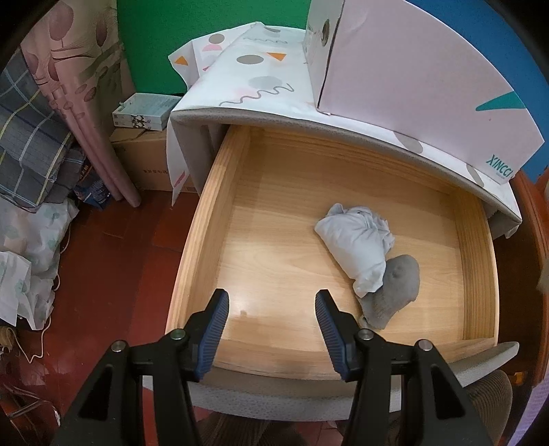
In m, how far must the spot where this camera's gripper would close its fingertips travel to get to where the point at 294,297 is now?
0.10

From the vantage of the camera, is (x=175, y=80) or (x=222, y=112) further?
(x=175, y=80)

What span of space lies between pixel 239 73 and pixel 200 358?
0.22 meters

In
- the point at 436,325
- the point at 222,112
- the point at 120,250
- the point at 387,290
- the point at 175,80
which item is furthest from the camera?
the point at 120,250

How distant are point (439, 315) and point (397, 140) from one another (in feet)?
0.83

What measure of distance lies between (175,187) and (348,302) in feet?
0.88

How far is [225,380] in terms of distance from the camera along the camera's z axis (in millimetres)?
102

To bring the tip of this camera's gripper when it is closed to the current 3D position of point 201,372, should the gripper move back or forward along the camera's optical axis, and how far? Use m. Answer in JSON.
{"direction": "back", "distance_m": 0.067}

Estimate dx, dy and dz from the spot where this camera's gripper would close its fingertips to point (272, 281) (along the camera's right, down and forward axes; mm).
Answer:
(1, 15, 92)

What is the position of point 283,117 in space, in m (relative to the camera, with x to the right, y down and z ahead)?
(0.009, -0.085, 0.134)

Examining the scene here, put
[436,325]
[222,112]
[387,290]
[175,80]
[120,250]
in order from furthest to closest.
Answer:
[120,250] → [175,80] → [436,325] → [387,290] → [222,112]

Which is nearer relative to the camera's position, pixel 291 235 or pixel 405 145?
pixel 405 145

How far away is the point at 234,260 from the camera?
228 mm

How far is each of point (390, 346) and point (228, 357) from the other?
0.11m

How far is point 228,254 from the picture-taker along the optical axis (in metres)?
0.23

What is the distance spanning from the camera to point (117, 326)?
446 millimetres

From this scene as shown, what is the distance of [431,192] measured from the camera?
0.30 m

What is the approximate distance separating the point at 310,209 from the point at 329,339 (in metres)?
0.19

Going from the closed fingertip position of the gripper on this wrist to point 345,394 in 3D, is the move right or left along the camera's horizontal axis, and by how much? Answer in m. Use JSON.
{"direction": "right", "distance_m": 0.044}

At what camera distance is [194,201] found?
23.88 inches

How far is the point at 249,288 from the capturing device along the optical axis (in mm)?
217

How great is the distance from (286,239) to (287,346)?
0.389 ft

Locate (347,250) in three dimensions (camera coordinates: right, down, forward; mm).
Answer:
(78, 15, 205)

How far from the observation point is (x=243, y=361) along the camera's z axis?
130 mm

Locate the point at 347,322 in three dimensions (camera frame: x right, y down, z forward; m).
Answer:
(0.034, 0.039, 0.084)

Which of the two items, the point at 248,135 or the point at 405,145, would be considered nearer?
the point at 405,145

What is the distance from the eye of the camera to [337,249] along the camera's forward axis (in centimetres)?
21.3
